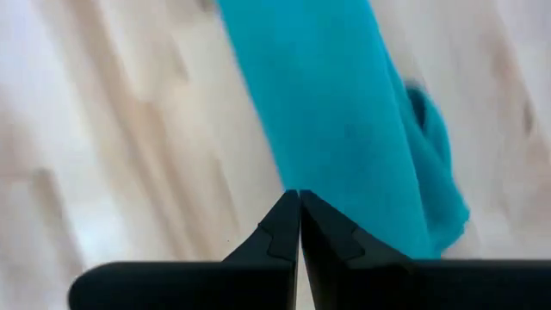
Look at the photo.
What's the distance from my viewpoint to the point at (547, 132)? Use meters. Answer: 0.153 m
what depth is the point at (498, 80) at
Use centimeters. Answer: 15.4 cm
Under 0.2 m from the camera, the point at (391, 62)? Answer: yep
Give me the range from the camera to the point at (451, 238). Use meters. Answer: 0.159 m
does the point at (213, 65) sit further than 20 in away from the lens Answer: nope
